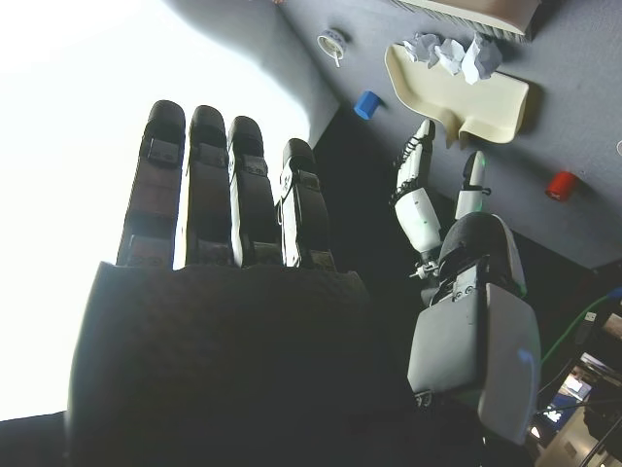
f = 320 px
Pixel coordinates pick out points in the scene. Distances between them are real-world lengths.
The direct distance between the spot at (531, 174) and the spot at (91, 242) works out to 72.7 cm.
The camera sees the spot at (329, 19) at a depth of 45.3 cm.
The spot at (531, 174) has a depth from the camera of 51.8 cm.
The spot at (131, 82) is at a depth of 46.0 cm.
